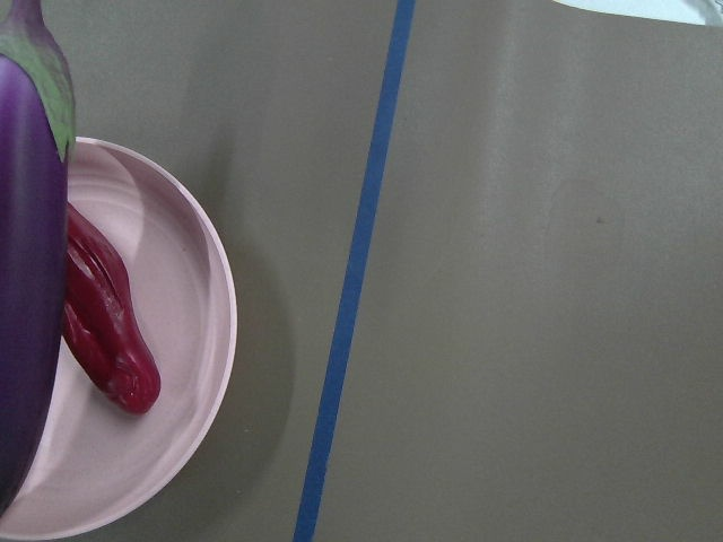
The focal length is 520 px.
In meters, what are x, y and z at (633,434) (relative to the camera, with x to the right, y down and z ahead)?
(0.135, 0.080, 0.260)

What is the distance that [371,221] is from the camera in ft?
0.933

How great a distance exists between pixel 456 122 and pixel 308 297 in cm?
12.5

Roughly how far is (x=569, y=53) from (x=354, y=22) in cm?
12.2

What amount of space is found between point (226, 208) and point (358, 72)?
107 millimetres

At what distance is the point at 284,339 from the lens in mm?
280

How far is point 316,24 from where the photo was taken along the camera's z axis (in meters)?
0.303

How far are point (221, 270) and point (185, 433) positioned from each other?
3.32 inches

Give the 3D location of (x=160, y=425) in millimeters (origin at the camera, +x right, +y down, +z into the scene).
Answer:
(-104, 79, 273)

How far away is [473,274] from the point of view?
0.276m

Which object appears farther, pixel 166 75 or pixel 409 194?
pixel 166 75

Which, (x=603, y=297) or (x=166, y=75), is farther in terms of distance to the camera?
(x=166, y=75)

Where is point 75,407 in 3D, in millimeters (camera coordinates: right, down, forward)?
(-154, 72, 281)

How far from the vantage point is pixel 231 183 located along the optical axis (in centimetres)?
29.5

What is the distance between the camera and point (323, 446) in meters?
0.271

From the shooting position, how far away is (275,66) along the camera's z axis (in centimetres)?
30.2

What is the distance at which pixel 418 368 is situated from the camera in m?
0.272

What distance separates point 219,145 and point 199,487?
0.613ft

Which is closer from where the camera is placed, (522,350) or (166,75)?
(522,350)

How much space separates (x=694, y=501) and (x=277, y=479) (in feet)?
0.677

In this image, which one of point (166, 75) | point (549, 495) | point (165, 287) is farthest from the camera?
point (166, 75)

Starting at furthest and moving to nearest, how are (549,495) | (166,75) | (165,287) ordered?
1. (166,75)
2. (165,287)
3. (549,495)

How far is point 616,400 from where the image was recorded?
263 millimetres
